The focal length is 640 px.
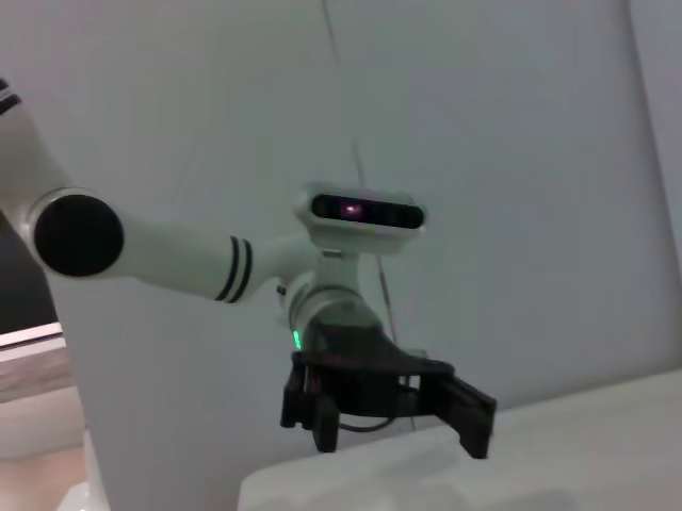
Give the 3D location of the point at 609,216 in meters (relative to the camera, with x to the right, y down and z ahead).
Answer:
(0.338, -0.052, 0.843)

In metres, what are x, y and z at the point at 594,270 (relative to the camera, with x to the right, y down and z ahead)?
(0.322, 0.018, 0.851)

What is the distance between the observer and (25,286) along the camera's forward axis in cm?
296.4

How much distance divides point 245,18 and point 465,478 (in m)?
0.578

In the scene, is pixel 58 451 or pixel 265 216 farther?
pixel 58 451

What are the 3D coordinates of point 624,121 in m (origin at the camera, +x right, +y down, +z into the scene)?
(0.350, -0.171, 0.825)

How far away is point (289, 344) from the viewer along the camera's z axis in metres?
0.826

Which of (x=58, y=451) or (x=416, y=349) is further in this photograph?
(x=58, y=451)

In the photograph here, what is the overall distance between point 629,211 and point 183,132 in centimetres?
57.2

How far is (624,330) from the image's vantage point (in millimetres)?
858

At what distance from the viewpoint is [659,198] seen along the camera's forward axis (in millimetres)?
838

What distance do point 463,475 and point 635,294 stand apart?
0.352m

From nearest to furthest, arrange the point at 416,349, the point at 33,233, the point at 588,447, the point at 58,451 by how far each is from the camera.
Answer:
the point at 33,233, the point at 588,447, the point at 416,349, the point at 58,451

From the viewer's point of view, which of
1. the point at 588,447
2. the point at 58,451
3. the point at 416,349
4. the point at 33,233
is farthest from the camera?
the point at 58,451

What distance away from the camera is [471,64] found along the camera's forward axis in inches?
31.65

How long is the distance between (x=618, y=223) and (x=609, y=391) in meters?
0.223

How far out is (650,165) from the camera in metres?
0.833

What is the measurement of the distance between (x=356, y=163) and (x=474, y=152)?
152 millimetres

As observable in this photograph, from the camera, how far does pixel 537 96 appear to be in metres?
0.816

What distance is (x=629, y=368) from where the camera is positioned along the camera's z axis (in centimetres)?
86.5

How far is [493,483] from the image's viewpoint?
2.161 feet

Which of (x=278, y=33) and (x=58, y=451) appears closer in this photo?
(x=278, y=33)

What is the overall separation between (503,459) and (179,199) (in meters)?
0.485
